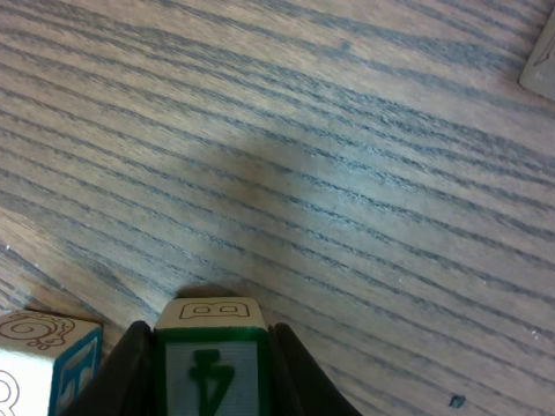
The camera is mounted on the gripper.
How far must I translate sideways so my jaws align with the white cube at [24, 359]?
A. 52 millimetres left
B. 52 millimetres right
A
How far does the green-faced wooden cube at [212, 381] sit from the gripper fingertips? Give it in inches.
0.5 inches
